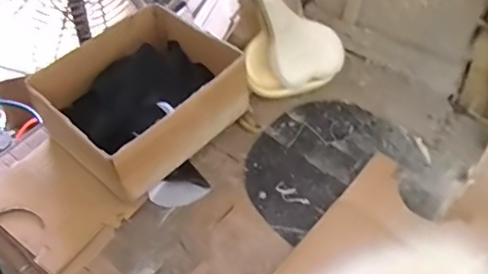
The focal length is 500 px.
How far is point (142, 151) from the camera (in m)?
0.880
